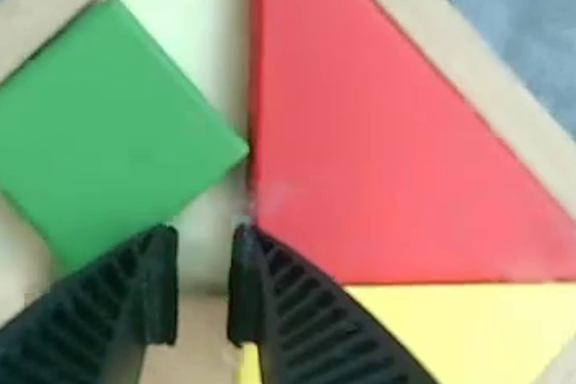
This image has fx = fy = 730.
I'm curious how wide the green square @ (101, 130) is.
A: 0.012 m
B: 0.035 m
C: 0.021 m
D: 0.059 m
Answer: B
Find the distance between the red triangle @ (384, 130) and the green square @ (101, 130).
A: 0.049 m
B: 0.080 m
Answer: A
